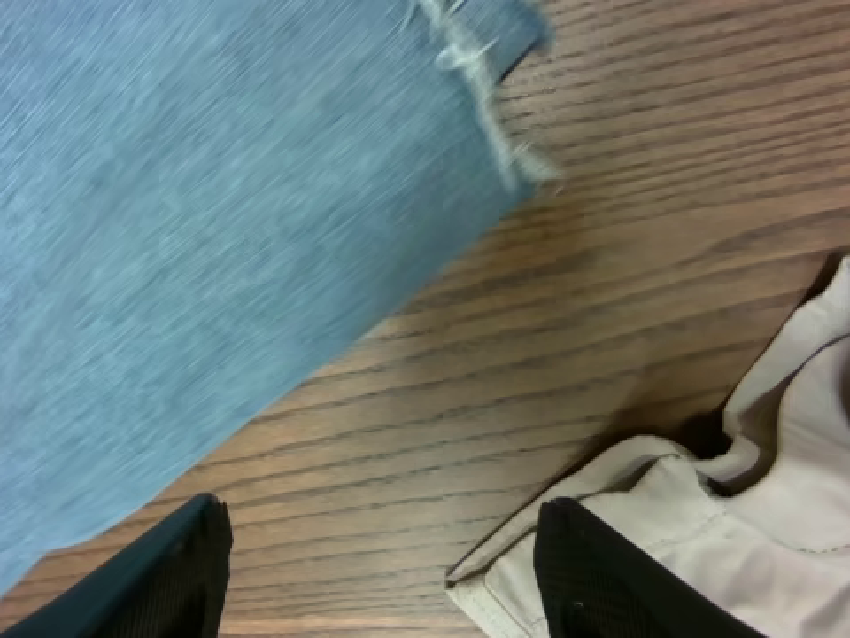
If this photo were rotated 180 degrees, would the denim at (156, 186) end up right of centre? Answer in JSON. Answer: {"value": "yes"}
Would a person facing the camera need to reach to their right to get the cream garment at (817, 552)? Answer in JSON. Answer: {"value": "no"}
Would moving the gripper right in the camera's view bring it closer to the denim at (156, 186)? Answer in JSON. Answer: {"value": "no"}
